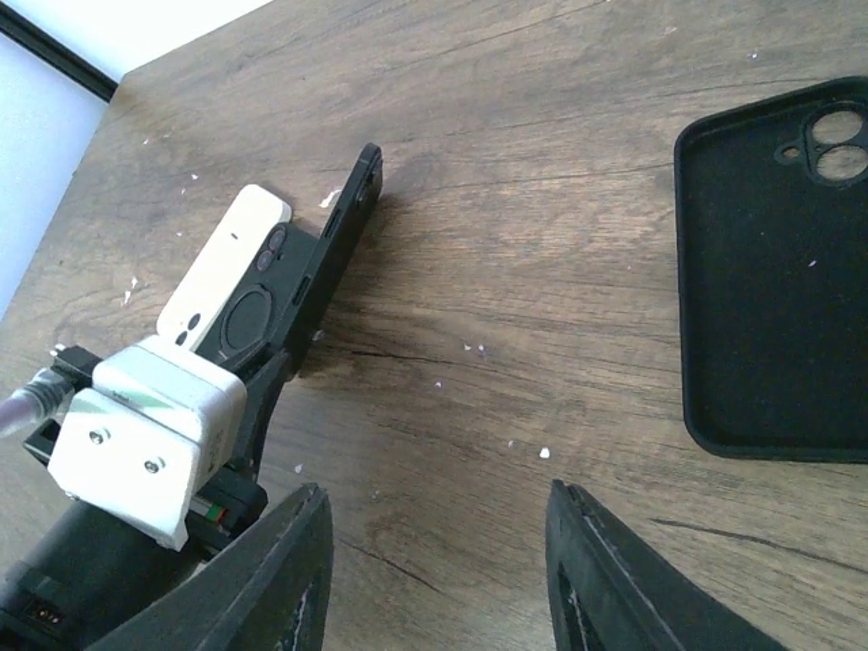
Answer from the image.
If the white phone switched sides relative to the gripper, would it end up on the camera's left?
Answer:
no
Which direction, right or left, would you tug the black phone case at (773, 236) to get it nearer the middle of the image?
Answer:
left
